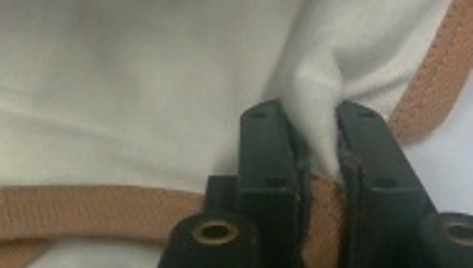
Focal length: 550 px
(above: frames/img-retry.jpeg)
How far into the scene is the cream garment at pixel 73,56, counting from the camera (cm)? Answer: 12.4 cm.
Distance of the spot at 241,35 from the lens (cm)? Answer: 11.5 cm.
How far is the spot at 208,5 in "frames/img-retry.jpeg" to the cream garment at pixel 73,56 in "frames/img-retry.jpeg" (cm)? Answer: 3.3 cm.
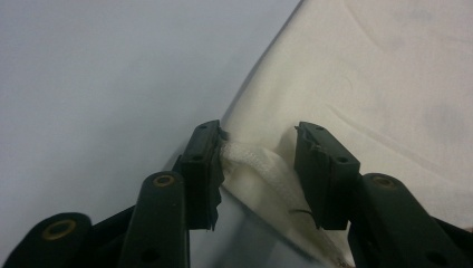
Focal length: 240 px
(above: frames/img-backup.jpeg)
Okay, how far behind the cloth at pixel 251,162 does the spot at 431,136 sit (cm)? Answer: 2.8 cm.
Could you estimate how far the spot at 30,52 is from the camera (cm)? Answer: 12.3 cm.
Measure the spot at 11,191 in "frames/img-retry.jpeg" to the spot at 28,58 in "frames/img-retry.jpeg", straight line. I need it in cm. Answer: 3.6 cm.
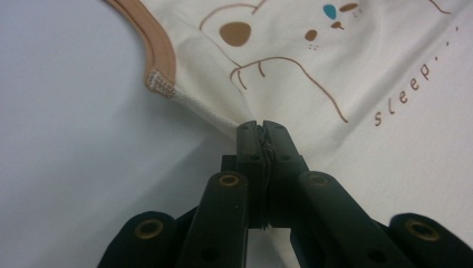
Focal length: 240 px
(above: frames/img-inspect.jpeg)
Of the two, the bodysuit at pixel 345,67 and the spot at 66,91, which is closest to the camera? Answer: The spot at 66,91.
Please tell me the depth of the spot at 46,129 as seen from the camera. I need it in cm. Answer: 12.7 cm.
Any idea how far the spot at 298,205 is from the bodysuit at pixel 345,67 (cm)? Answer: 11.8 cm.
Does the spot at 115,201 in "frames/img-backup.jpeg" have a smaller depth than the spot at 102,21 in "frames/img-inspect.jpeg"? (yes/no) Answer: Yes.
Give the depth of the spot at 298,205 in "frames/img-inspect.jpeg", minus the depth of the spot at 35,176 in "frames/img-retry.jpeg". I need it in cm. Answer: -3.4 cm.
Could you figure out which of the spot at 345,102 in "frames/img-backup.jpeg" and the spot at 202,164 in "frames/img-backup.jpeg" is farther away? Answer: The spot at 345,102 in "frames/img-backup.jpeg".
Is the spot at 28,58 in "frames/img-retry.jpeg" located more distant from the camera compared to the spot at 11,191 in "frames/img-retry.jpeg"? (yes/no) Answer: Yes.
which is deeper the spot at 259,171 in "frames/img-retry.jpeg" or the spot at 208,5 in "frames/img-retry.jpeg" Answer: The spot at 208,5 in "frames/img-retry.jpeg".
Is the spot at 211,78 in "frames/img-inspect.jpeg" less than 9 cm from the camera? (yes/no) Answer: No.
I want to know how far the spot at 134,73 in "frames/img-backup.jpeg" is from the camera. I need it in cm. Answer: 12.1 cm.
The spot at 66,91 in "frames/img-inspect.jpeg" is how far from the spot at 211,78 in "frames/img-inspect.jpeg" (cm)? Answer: 8.3 cm.
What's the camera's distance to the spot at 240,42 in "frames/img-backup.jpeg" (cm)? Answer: 13.1 cm.
